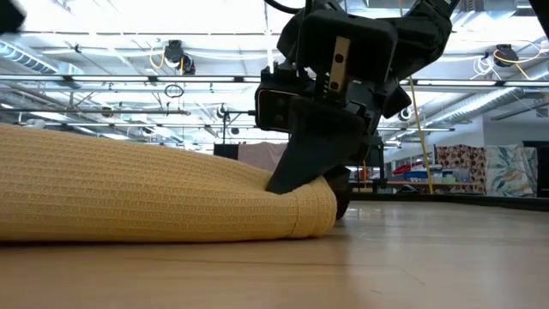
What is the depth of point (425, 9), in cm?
29.1
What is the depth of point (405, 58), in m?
0.286
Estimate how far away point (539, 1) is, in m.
0.370
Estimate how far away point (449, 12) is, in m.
0.310
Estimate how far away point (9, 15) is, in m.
0.252
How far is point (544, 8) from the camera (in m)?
0.368
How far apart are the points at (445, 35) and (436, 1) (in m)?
0.048
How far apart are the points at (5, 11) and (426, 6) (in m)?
0.402
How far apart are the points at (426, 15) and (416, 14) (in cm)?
1.2
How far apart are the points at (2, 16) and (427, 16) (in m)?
0.405
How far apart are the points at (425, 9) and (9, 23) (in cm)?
39.9
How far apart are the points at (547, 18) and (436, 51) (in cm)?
22.5
